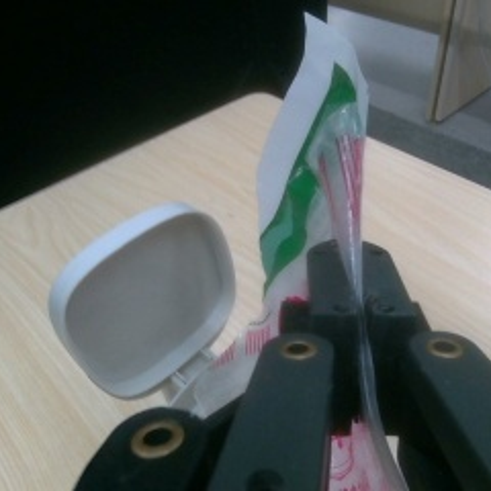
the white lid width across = 2.9 in
